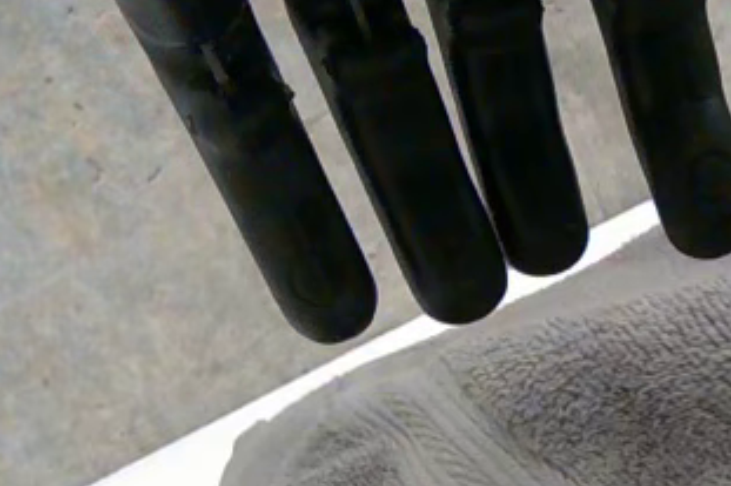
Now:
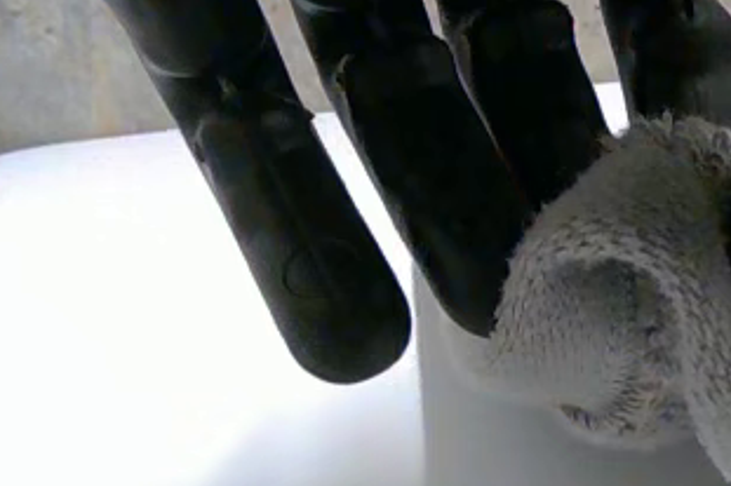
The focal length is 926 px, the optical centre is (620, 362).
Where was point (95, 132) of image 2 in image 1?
out of view
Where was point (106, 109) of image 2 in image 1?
out of view
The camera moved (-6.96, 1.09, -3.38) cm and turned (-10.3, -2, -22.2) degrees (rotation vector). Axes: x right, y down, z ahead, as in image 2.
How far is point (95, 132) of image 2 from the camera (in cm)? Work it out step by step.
Same point in image 1: out of view, so can't triangulate
Depth: about 58.4 cm
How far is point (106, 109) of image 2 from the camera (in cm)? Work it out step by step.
Same point in image 1: out of view, so can't triangulate
Depth: about 58.2 cm
